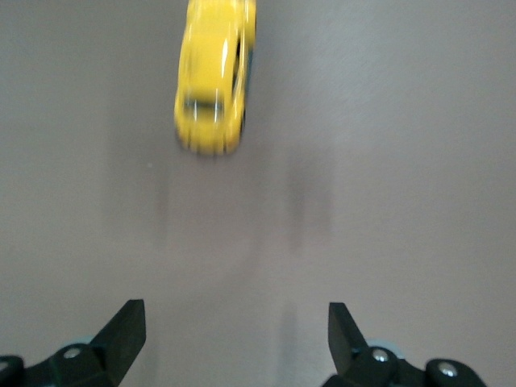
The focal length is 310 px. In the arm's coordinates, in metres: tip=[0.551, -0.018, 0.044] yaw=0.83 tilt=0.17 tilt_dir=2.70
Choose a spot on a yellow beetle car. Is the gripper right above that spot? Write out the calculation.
Yellow beetle car: at (214, 74)
Where the gripper would land: (248, 284)
Offset right in the picture ≈ -0.015 m
Offset up in the picture ≈ 0.132 m
Picture right, in the arm's axes = (cos(yaw), sin(yaw)) = (cos(0.83), sin(0.83)) = (0.675, 0.738)
Picture up, in the arm's axes = (-sin(yaw), cos(yaw)) = (-0.738, 0.675)
Move = offset right * picture right + offset up * picture up = -0.015 * (0.675, 0.738) + 0.132 * (-0.738, 0.675) = (-0.108, 0.078) m
Goal = tip + move = (0.551, -0.018) + (-0.108, 0.078) = (0.443, 0.060) m
Length of the move = sqrt((-0.108)^2 + 0.078^2) = 0.133 m
Lined up (within 0.02 m)? 0.133 >= 0.02, so no
